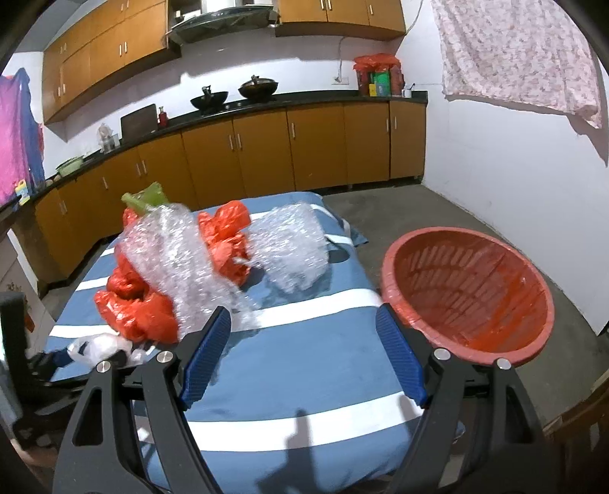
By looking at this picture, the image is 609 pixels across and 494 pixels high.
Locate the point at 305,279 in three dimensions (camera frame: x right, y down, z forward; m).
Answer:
(0.001, 0.037, 0.276)

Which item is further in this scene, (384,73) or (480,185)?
(384,73)

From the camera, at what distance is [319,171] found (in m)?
1.729

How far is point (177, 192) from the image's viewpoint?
1583 millimetres

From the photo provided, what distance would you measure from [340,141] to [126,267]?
1.687 m

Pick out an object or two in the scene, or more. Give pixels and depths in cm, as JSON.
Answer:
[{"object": "red basket", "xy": [468, 289], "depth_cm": 37.9}, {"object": "cloth", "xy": [289, 365], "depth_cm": 19.8}]

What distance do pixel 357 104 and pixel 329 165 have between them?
0.534 metres

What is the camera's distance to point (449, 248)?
375 mm

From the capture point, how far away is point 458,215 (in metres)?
1.416

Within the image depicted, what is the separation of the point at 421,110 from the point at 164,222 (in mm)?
2068

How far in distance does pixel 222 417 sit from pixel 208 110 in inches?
77.53

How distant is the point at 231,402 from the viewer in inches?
6.56

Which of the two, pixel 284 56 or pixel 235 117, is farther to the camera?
pixel 284 56

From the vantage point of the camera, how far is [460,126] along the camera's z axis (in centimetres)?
123.7

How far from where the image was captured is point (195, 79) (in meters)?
1.553

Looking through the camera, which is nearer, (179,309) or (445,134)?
(179,309)

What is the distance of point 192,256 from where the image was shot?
8.78 inches

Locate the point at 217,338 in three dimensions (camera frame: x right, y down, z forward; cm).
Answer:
(-3.8, 4.0, 9.3)
